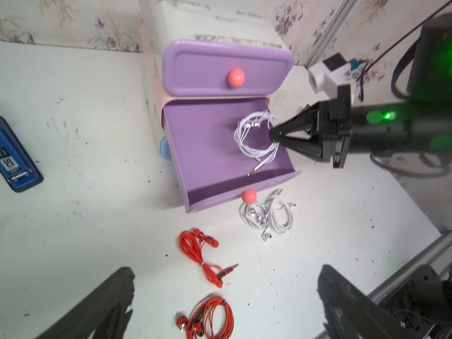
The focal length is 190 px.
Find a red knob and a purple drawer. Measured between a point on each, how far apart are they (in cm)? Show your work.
Red knob: at (235, 79), depth ≈ 26.0 cm
Purple drawer: at (199, 64), depth ≈ 23.7 cm
Offset in the image plane ≈ 4.7 cm
Depth offset = 26.0 - 23.7 = 2.3 cm
Total distance = √(offset in the image plane² + depth offset²) = √(4.7² + 2.3²) = 5.2 cm
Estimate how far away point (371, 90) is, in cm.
68.5
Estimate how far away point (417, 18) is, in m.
0.56
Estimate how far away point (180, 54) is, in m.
0.22
